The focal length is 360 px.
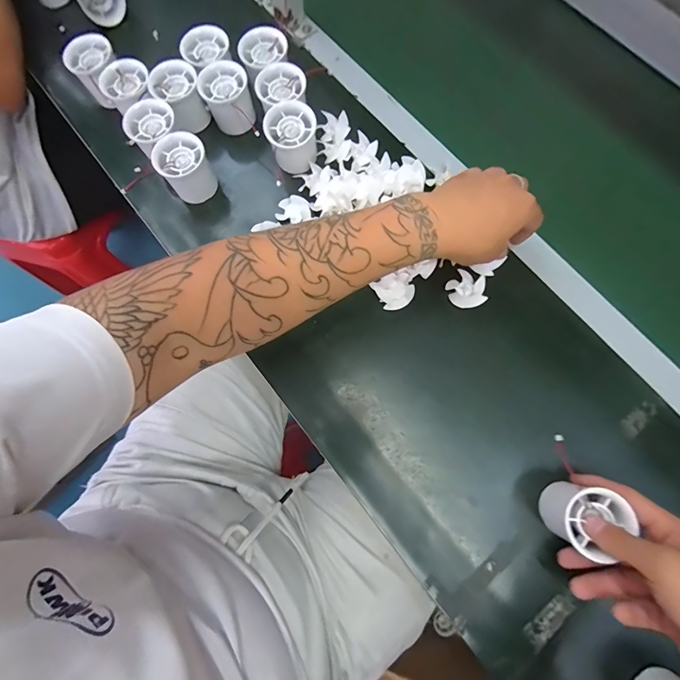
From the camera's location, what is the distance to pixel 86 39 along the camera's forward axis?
422mm

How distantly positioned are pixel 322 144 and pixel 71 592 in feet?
1.499

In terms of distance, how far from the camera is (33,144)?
59.8 cm

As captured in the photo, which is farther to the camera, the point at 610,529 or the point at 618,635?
the point at 618,635

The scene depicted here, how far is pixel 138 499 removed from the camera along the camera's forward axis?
0.399 meters

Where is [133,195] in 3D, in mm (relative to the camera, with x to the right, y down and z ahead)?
(-246, -173, 430)

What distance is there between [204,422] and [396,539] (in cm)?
30.5

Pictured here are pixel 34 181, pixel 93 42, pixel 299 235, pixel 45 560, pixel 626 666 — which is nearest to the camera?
pixel 45 560

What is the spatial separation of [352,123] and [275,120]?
94mm

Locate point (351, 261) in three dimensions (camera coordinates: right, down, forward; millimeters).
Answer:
(8, -59, 272)

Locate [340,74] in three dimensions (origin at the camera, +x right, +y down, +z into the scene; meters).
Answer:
(0.001, -0.338, 0.458)

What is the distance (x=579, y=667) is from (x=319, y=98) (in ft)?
2.175

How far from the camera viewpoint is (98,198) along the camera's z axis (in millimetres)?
749

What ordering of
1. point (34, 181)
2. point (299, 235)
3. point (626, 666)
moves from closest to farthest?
point (299, 235) < point (626, 666) < point (34, 181)

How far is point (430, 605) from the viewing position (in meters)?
0.435

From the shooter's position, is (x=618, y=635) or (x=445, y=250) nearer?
(x=445, y=250)

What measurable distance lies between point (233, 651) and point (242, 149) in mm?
528

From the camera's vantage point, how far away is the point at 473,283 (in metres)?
0.386

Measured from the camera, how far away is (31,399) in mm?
189

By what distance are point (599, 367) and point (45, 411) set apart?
18.15 inches

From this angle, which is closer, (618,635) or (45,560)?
(45,560)

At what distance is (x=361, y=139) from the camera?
428 millimetres

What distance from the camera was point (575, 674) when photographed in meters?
0.340
